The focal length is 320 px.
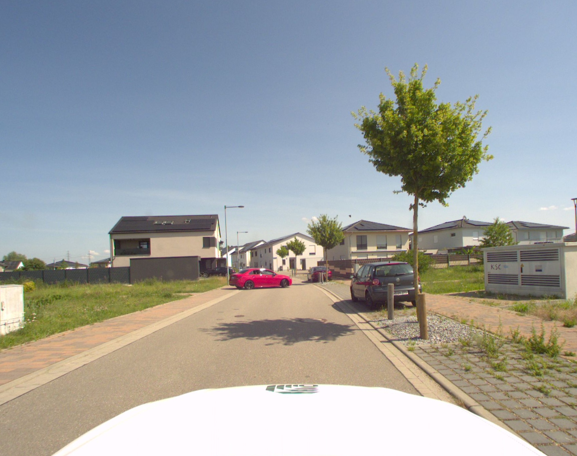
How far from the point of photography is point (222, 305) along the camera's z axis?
1218 cm

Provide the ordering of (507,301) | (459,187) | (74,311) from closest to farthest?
1. (459,187)
2. (507,301)
3. (74,311)

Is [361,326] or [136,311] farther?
[136,311]

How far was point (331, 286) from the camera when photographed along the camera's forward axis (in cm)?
2109

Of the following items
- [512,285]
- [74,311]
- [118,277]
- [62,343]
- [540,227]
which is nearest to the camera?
[62,343]

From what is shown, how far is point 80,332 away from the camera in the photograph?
279 inches

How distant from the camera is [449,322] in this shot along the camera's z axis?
22.6ft

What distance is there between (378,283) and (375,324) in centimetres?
226

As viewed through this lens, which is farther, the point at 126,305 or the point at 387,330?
the point at 126,305

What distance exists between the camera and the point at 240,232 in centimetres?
4652

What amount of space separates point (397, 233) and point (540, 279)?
127 ft

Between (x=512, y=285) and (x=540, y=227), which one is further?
(x=540, y=227)

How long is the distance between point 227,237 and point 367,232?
2631 centimetres

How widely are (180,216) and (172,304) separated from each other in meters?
37.6

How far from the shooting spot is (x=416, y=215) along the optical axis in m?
7.17

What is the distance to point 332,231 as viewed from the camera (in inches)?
1027

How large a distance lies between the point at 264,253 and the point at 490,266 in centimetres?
6690

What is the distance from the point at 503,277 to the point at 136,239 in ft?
142

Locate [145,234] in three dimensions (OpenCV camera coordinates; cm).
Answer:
(-1883, 91, 4229)

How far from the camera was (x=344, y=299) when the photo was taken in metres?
13.0

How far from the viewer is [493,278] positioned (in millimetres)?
11842

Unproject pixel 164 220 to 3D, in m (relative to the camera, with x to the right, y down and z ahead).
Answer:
(-17.76, -0.86, 46.22)

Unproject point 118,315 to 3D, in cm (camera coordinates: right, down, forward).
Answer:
(-520, 265, 953)
